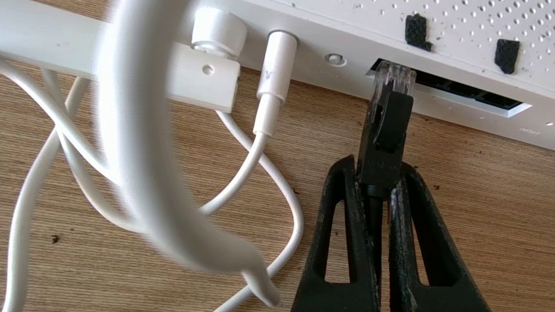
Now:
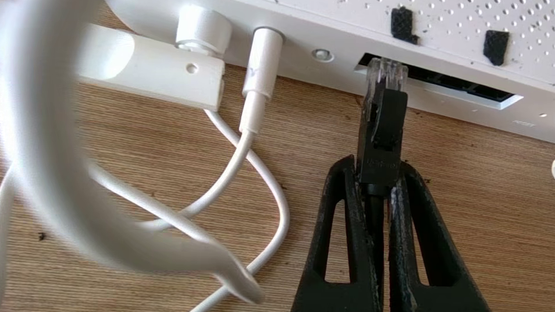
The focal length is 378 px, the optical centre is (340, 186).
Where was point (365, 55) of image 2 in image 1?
[378, 60]
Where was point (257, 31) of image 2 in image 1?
[272, 34]
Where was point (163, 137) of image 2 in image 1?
[177, 141]
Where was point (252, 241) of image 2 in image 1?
[264, 245]
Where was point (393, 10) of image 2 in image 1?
[408, 17]
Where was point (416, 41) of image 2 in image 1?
[430, 48]
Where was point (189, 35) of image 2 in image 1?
[205, 36]
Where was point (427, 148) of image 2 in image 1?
[436, 154]
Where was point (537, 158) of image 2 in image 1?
[544, 165]
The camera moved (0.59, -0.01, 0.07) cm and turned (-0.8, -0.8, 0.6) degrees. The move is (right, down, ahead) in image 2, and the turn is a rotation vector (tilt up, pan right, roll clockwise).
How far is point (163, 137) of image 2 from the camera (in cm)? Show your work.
Match in image 1: (177, 141)
Lens distortion: small
Corrected for the turn = (177, 141) rotated by (0.8, 0.8, -0.6) degrees = (182, 138)
Disparity in x = 182 - 163 = 19 px
Pixels from centre = 182 - 340 = -158 px
Depth = (focal length * move right - pixels from centre * move ahead) / disparity = (378 * 0.59 - (-158) * 0.07) / 19 = (223.02 - (-11.06)) / 19 = 234.08 / 19 = 12.3 cm
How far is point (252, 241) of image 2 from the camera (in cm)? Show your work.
Match in image 1: (264, 245)
Lens distortion: small
Corrected for the turn = (264, 245) rotated by (0.8, 0.8, -0.6) degrees = (270, 240)
Disparity in x = 270 - 252 = 18 px
Pixels from centre = 270 - 340 = -70 px
Depth = (focal length * move right - pixels from centre * move ahead) / disparity = (378 * 0.59 - (-70) * 0.07) / 18 = (223.02 - (-4.9)) / 18 = 227.92 / 18 = 12.7 cm
